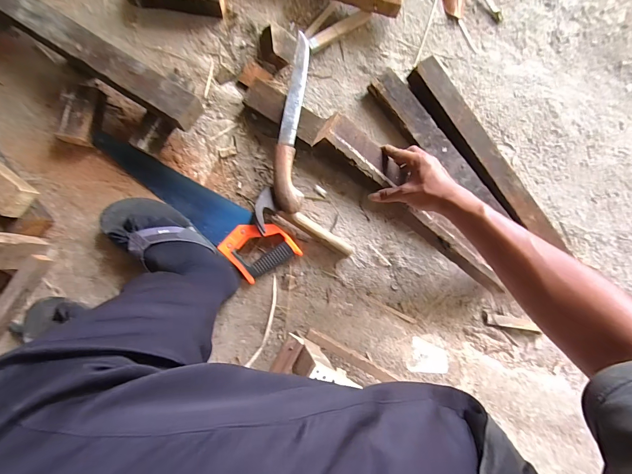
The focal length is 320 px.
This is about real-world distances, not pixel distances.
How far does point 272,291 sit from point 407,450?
432 mm

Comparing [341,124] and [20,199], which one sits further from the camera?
[20,199]

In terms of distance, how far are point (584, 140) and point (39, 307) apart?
3.882ft

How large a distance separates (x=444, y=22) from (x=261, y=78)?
0.465 m

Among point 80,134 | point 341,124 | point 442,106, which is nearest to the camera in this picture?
point 341,124

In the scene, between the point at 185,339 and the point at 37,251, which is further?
the point at 37,251

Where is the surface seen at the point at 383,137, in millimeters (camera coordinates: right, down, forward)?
(150, -219, 713)

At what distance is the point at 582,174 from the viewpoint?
75.7 centimetres

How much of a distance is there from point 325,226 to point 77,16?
26.02 inches

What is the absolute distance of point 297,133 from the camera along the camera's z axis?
2.154 ft

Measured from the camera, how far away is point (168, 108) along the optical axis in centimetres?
55.4

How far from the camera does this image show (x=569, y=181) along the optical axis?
0.757m

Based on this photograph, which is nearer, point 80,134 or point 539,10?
point 80,134

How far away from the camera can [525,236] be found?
0.373 m

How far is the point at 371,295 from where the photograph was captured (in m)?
0.690

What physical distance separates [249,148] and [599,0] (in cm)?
93.9

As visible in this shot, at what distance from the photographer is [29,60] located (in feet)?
2.115

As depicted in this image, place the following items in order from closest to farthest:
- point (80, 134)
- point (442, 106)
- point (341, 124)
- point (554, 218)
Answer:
point (341, 124), point (80, 134), point (442, 106), point (554, 218)

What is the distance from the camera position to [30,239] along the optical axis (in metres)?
0.572

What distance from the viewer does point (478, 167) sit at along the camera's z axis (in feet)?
2.266

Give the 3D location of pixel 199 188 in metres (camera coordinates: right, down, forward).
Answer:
(-0.234, -0.098, 0.648)

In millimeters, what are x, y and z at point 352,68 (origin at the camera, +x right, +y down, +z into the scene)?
(82, -384, 732)

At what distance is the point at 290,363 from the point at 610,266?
2.493 ft
